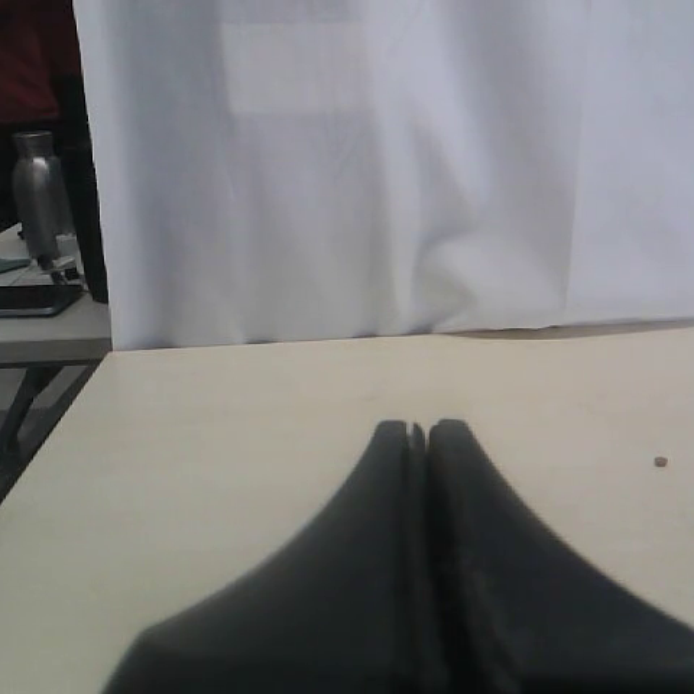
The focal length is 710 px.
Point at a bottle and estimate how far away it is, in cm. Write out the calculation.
Position in the image: (39, 191)
Edges: (26, 133), (54, 258)
Size in pixels = √((54 - 26)² + (258 - 133)²) = 128 px
True size ≈ 17.1 cm
Distance = focal length · true size / size in pixels = 710 · 17.1 / 128 = 94.9 cm
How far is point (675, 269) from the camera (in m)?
0.676
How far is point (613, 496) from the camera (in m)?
0.461
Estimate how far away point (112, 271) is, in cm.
65.1
